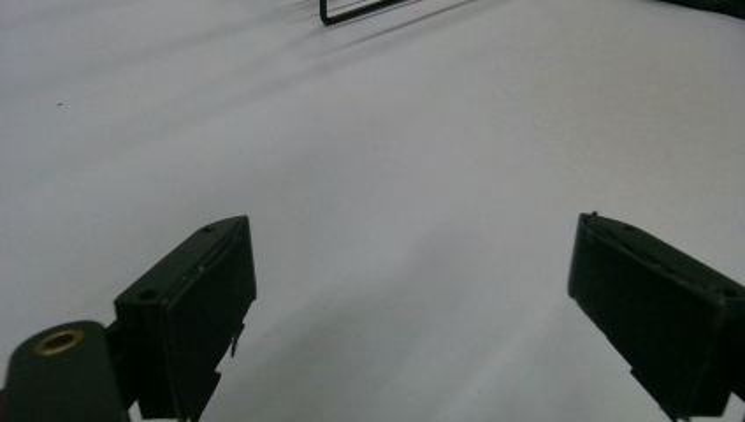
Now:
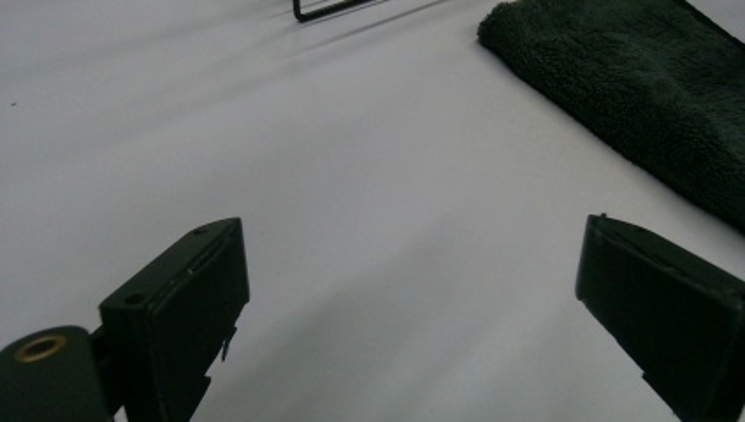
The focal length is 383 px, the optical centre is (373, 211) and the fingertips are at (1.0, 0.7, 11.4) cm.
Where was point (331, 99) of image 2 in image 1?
[359, 98]
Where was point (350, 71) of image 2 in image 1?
[377, 70]
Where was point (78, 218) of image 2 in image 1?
[111, 216]
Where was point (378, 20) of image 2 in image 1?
[405, 21]
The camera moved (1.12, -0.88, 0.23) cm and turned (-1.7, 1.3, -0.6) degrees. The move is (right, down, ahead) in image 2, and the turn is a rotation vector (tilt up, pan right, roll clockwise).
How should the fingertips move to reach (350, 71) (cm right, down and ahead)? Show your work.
In image 1: (377, 70)
Lens distortion: small
With the camera's turn undone = (377, 70) rotated by (1.7, -1.3, 0.6) degrees = (370, 57)
Disparity in x = 370 − 350 = 20 px
Pixels from centre = 370 − 373 = -3 px
Depth = (focal length × move right − pixels from centre × move ahead) / disparity = (383 × 1.12 − (-3) × 0.23) / 20 = (428.96 − (-0.69)) / 20 = 429.65 / 20 = 21.5 cm
Right of the camera = (x − centre x) × depth / focal length = (350 − 373) × 21.5 / 383 = -1.3 cm
Down from the camera = (y − centre y) × depth / focal length = (71 − 211) × 21.5 / 383 = -7.9 cm
From the fingertips = (right, down, depth) − fingertips = (-1.3, -7.9, 21.5) − (1.0, 0.7, 11.4) = (-2.3, -8.6, 10.1) cm
Between the fingers? no
